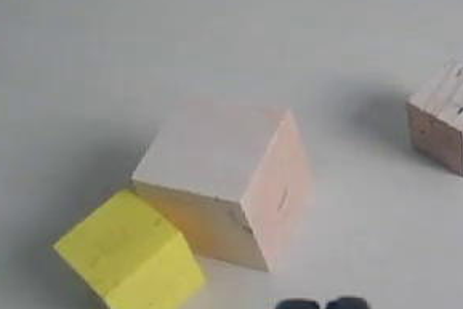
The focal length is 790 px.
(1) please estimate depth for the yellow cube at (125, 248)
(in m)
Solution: 0.483 meters
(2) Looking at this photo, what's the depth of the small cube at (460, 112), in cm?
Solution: 51.7 centimeters
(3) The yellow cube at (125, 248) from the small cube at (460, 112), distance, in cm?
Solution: 23.0 centimeters
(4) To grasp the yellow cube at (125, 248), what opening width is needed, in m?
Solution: 0.081 meters
